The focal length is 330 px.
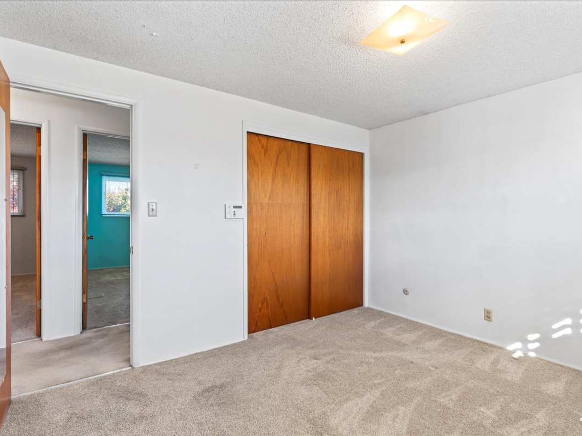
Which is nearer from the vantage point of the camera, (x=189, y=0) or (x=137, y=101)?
(x=189, y=0)

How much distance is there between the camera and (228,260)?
114 inches

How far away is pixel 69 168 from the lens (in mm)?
2984

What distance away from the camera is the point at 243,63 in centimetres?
230

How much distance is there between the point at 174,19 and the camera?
177 cm

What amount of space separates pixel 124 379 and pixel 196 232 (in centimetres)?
116

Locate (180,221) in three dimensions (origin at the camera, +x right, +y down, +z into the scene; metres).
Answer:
(-0.89, 0.03, 2.59)

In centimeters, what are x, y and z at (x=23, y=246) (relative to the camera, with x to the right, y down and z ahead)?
(-516, 54, 607)

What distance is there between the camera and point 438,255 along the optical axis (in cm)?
340

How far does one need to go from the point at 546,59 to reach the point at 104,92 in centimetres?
306

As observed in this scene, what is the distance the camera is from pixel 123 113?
327cm

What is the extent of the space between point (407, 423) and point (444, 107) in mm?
2781

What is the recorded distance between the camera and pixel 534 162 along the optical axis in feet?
9.02

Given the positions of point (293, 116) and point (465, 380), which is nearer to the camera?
point (465, 380)

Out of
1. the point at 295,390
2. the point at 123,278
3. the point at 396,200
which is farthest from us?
the point at 123,278

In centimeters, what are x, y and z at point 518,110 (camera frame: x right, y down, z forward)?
(190, -90, 284)

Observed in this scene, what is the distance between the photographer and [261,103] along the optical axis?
3123 millimetres

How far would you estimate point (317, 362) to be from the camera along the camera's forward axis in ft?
8.26

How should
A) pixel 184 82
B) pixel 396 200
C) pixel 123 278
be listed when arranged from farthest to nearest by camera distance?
pixel 123 278 > pixel 396 200 > pixel 184 82

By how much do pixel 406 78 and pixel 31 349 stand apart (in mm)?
3769

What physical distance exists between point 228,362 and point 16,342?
1971 millimetres

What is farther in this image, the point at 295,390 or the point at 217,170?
the point at 217,170

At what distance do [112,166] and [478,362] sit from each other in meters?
7.09
